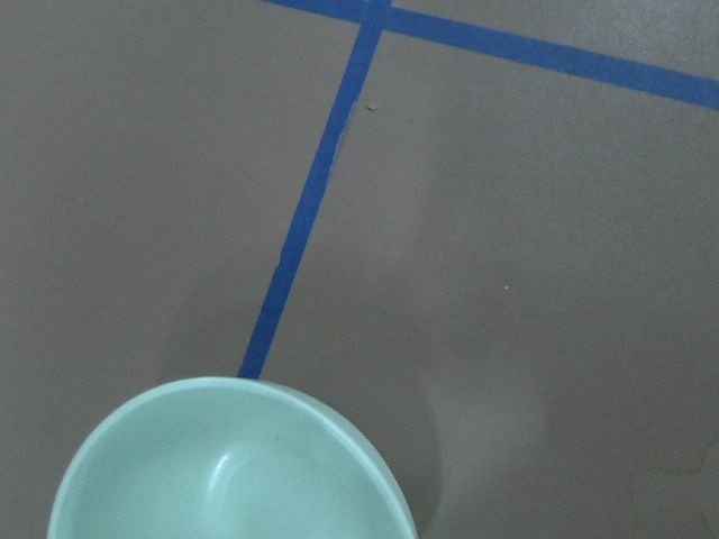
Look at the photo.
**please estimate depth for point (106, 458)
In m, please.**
0.185 meters

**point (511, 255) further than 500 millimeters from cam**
no

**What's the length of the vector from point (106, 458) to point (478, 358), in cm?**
14.2 centimeters

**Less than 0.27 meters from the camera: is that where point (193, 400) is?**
yes

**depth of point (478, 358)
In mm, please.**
204 millimeters

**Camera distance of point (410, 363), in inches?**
8.3 inches

